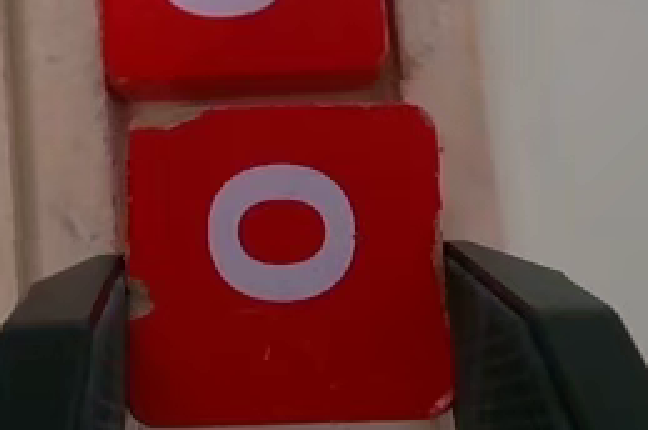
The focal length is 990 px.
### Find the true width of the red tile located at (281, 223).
around 3.0 cm

